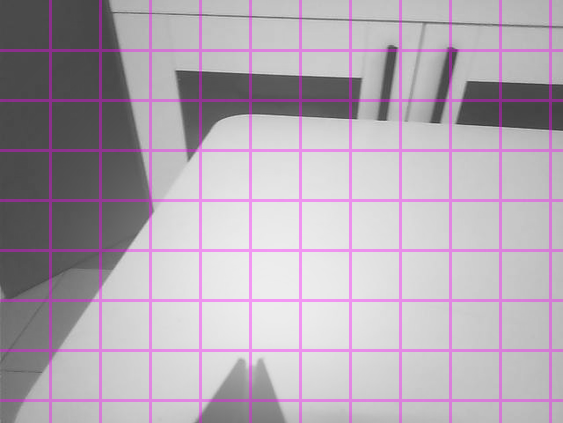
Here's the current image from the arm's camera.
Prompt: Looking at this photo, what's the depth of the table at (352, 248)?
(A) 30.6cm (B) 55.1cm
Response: (A) 30.6cm

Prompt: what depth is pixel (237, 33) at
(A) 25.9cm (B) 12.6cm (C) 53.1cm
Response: (C) 53.1cm

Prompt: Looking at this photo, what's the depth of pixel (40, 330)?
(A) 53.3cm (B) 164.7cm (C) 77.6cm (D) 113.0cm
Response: (D) 113.0cm

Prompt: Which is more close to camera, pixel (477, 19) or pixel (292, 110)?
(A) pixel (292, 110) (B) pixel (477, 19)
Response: (B) pixel (477, 19)

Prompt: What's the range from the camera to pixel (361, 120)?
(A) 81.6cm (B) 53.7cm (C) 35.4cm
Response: (B) 53.7cm

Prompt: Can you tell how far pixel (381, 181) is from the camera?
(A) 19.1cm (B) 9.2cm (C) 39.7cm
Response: (C) 39.7cm

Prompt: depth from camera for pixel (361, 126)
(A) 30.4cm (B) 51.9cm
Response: (B) 51.9cm

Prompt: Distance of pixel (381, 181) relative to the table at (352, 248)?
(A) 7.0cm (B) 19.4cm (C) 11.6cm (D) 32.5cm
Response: (C) 11.6cm

